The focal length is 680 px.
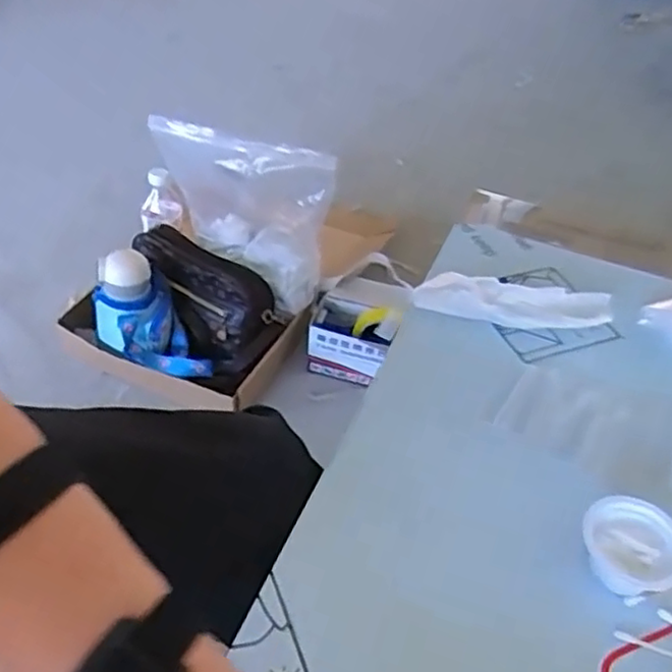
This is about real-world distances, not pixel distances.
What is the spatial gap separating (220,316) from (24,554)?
77.1 cm

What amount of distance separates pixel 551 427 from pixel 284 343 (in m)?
0.668

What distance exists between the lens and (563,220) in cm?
64.8

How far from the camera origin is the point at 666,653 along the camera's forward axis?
0.359m

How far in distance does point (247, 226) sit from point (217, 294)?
0.436 feet

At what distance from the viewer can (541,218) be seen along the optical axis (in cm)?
66.1

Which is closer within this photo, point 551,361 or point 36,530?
point 36,530

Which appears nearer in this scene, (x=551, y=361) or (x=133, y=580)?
(x=133, y=580)

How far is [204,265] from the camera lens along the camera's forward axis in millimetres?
1026

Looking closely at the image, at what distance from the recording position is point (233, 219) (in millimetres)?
1100

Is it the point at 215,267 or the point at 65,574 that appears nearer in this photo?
the point at 65,574

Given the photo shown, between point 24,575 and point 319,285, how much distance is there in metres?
0.905

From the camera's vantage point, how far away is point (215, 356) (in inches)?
41.25

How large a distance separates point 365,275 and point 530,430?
732 mm

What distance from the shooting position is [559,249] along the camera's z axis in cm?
61.0

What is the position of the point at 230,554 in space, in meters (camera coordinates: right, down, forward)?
(-0.059, 0.122, 0.389)

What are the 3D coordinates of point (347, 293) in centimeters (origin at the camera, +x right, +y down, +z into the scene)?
(1.9, -7.0, 112.4)

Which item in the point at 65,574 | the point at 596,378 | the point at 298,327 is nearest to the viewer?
the point at 65,574

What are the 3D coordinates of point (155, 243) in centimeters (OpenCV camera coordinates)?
(-27.9, -14.3, 104.9)

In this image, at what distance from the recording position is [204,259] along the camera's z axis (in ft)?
3.385

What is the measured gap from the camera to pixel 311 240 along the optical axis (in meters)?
1.028

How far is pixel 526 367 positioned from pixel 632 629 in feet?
0.618

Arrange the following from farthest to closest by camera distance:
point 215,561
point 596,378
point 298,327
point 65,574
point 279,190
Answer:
point 298,327 > point 279,190 > point 596,378 > point 215,561 > point 65,574
